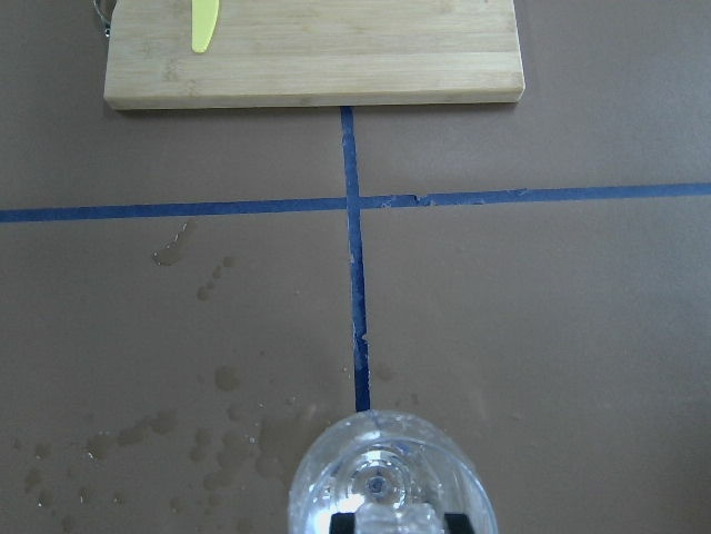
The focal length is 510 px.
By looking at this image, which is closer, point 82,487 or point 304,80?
point 82,487

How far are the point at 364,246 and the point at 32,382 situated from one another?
252mm

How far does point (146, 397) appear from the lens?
35.5 centimetres

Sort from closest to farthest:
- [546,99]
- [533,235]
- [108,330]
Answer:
[108,330]
[533,235]
[546,99]

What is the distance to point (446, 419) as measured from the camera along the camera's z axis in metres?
0.357

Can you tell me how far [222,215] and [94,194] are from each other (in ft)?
0.326

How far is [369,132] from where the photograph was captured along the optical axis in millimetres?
411

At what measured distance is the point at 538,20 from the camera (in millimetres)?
443

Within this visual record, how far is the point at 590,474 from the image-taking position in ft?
1.151

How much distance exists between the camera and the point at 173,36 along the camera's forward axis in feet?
1.341

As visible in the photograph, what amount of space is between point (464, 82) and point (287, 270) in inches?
8.00

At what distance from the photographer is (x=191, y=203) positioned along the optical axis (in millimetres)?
392

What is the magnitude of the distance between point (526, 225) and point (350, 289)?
14.4 cm

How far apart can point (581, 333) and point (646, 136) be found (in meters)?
0.176

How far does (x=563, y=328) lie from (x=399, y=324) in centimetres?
12.1

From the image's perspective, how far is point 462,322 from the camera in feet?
1.230

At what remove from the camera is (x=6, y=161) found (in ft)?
1.302

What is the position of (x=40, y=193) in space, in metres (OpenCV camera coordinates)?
(-0.241, -0.055, 0.391)

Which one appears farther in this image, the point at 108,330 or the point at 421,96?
the point at 421,96

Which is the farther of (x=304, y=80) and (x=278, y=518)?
(x=304, y=80)

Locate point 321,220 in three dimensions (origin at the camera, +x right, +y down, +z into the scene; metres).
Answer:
(-0.027, -0.034, 0.391)

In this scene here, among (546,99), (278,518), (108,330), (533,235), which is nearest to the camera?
(278,518)

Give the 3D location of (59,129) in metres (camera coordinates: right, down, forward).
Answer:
(-0.235, -0.107, 0.405)
